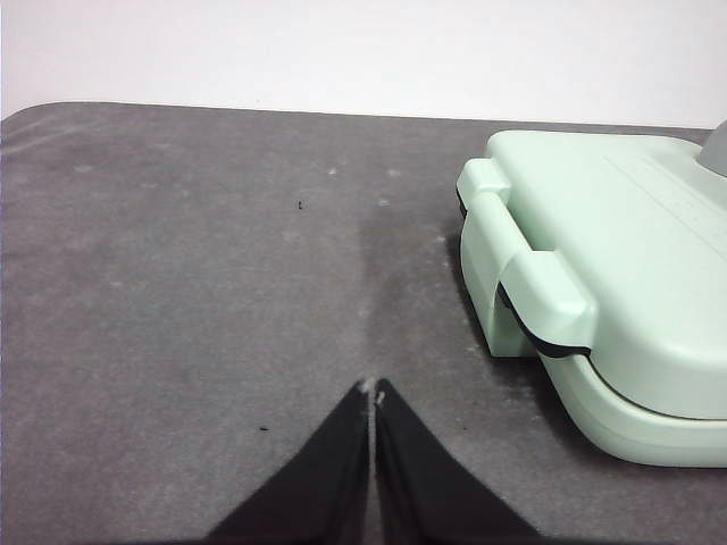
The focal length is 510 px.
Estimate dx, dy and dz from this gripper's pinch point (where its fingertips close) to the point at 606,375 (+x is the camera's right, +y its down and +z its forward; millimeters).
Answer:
(96, 13, 92)

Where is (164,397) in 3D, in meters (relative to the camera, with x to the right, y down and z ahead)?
(-0.106, 0.064, 0.264)

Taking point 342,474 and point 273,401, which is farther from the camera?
point 273,401

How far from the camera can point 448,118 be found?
699 millimetres

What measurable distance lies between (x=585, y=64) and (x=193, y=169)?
515mm

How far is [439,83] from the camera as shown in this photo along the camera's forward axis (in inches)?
26.61

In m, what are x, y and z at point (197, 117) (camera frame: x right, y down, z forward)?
(-0.216, -0.192, 0.639)

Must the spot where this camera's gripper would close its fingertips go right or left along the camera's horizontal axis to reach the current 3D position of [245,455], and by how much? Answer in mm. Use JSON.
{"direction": "left", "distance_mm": 59}

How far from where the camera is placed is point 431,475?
80mm

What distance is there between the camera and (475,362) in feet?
0.99

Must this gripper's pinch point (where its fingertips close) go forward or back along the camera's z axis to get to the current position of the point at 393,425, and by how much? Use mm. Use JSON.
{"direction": "back", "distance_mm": 28}

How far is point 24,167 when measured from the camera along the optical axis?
48.2 centimetres

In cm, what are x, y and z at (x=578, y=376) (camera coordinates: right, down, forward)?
(9.1, 4.6, 22.9)

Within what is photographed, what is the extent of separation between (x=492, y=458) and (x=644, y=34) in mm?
643

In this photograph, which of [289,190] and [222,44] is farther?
[222,44]

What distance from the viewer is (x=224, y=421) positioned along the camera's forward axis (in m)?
0.25

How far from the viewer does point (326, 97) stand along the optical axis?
2.207 ft

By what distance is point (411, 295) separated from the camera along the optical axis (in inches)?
13.85

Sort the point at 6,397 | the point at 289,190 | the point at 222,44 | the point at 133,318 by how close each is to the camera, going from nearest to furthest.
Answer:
the point at 6,397, the point at 133,318, the point at 289,190, the point at 222,44

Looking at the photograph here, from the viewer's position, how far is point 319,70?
65.5 cm

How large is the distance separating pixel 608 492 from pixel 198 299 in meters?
0.25

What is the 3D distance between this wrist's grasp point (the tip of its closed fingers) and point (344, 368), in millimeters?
170

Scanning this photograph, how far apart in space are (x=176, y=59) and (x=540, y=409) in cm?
59.0

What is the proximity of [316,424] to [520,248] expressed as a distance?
137mm

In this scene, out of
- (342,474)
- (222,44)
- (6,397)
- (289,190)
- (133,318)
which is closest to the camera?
(342,474)

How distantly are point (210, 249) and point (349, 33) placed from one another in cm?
38.3

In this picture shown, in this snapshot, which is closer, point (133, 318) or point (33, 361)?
point (33, 361)
